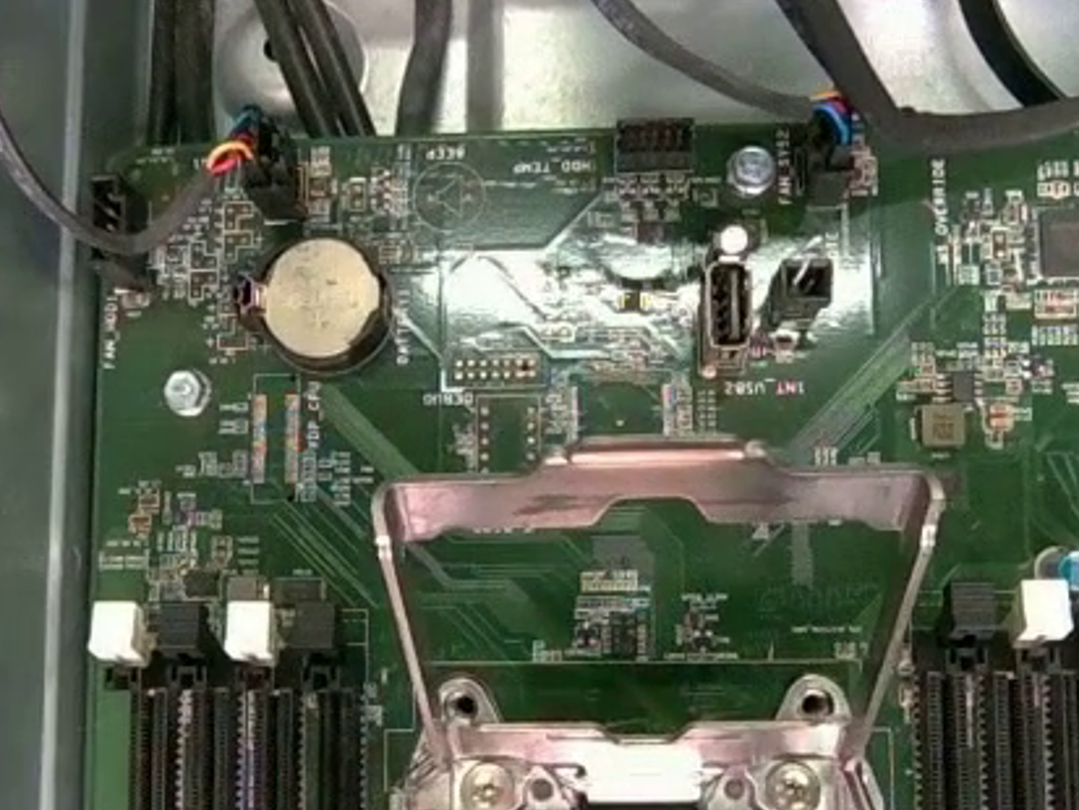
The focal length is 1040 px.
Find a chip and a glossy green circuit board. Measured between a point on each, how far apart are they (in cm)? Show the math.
Chip: pixel (1077, 249), depth ≈ 16.7 cm
Glossy green circuit board: pixel (1020, 340), depth ≈ 16.6 cm
Gap across the image ≈ 1.8 cm
Depth gap = 16.7 - 16.6 = 0.1 cm
Total distance = sqrt(gap across the image^2 + depth gap^2) = sqrt(1.8^2 + 0.1^2) = 1.8 cm
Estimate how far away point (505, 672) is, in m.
0.166
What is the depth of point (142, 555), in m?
0.171
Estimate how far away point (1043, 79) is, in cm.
17.1
